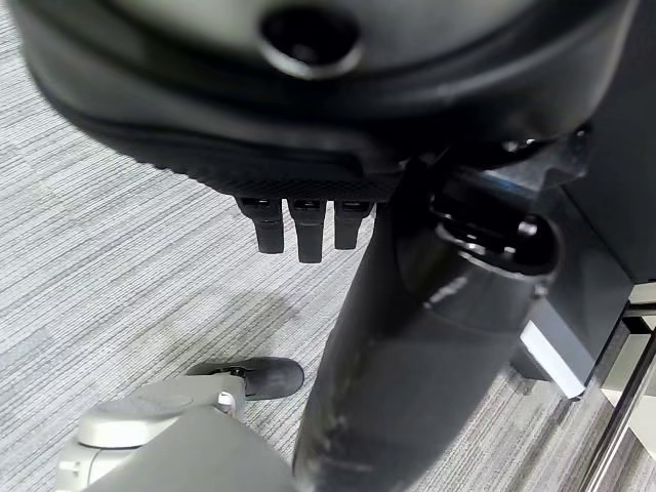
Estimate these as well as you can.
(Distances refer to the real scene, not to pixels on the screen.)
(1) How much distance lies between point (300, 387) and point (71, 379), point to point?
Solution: around 34.7 cm
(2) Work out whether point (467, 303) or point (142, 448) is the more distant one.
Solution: point (142, 448)
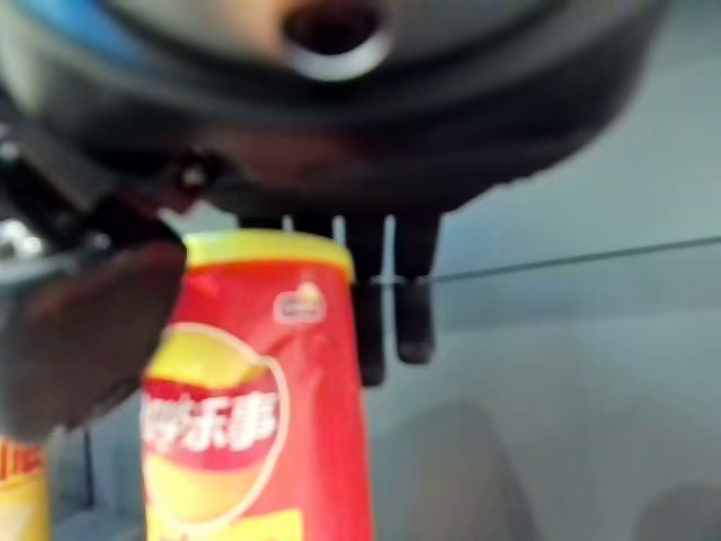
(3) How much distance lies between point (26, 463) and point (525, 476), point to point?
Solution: around 26.0 cm
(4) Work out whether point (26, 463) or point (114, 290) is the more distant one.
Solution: point (26, 463)
